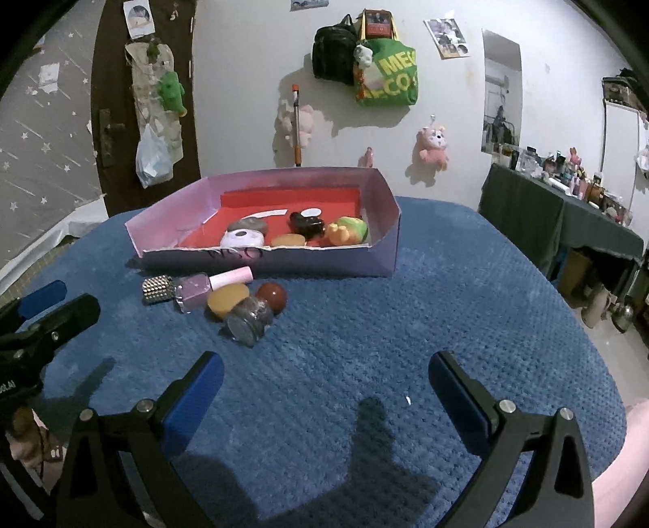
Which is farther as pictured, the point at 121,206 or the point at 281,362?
the point at 121,206

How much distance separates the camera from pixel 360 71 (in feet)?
2.82

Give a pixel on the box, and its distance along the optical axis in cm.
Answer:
(381, 252), 22.3 cm

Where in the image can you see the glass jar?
(250,319)

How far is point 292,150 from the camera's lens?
128.0cm

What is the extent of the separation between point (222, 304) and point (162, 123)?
1277 mm

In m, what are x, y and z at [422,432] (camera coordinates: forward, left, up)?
(0.117, -0.057, -0.087)

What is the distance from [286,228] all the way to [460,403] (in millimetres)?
314

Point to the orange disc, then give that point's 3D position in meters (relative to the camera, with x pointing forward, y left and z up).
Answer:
[227,299], at (0.194, 0.080, -0.015)

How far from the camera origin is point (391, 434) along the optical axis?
11.9cm

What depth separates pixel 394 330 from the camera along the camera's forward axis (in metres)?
0.19

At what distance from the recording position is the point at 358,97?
971mm

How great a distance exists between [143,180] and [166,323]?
3.396ft

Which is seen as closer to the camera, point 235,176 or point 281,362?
point 281,362

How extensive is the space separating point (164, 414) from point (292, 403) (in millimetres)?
92

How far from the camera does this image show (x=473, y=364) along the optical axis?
152 mm

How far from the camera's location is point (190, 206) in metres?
0.37

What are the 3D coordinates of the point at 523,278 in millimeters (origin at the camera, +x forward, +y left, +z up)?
(240, -250, 5)

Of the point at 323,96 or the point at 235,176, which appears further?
the point at 323,96

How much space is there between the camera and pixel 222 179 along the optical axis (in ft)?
1.33
